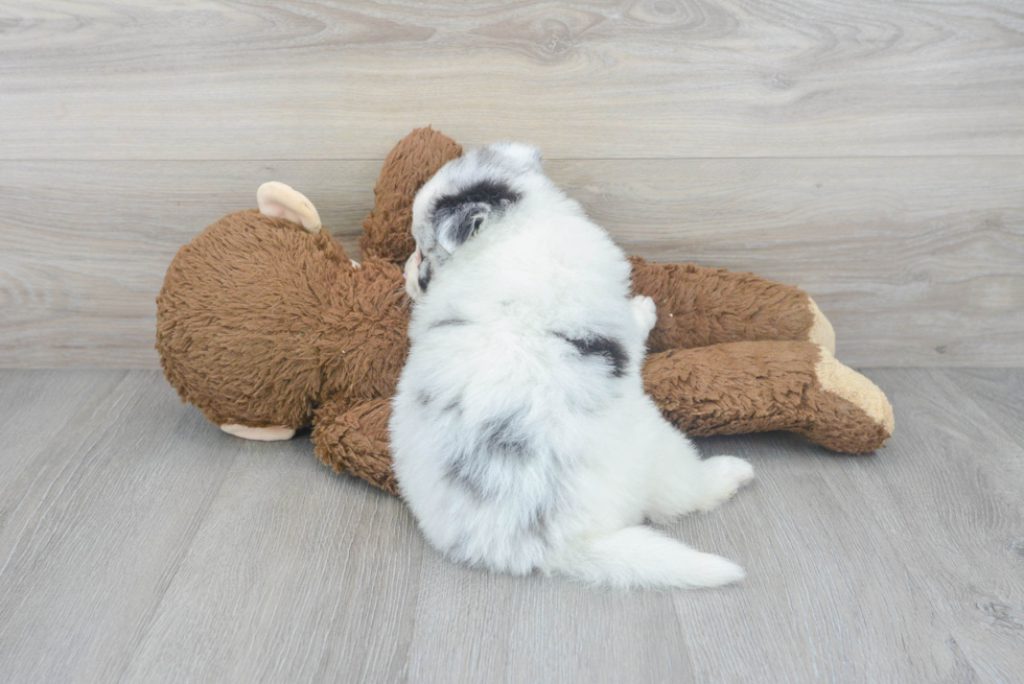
The brown teddy bear seen at (350, 331) — how wide is it in reality? Use a full sentence. Edge to edge, the brown teddy bear seen at (350, 331) spans 21.0 centimeters.
Estimate the actual length of the brown teddy bear seen at (350, 331). Use a full sentence. From one end to the other, the brown teddy bear seen at (350, 331) is roughly 44.0 centimeters.
Estimate the distance between the camera and the brown teddy bear seen at (350, 331). Use a full sentence. The distance between the lens and the brown teddy bear seen at (350, 331) is 59.2 centimeters.
